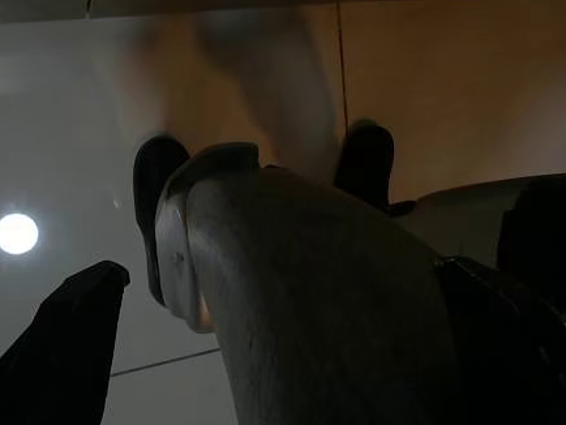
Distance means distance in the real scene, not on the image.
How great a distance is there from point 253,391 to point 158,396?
21.85 inches

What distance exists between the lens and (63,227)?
563 mm

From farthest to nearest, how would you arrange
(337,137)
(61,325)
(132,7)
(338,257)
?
(337,137)
(132,7)
(338,257)
(61,325)

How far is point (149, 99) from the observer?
0.564 meters

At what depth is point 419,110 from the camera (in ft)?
2.163

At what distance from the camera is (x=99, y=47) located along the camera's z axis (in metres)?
0.538

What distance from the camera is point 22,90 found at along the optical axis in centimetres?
52.6

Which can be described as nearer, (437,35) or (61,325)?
(61,325)

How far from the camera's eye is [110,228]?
57.9 centimetres

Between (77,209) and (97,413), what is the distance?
0.507 metres

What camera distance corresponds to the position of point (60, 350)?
8.0 cm

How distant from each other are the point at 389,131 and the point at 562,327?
58.1 centimetres

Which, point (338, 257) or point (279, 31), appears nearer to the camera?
point (338, 257)

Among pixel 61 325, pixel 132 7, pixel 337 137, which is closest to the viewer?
pixel 61 325

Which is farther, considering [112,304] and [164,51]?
[164,51]

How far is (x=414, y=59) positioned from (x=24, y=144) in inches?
17.94

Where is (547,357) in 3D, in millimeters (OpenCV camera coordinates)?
(39, 21, 81)

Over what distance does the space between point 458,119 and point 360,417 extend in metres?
0.640

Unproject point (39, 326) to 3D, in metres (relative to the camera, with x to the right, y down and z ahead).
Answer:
(-0.040, 0.019, 0.084)

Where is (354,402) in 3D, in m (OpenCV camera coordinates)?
(0.013, 0.036, 0.102)

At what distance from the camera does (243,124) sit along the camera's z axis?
0.599 m

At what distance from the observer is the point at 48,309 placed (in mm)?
88

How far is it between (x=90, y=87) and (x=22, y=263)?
20.4 cm
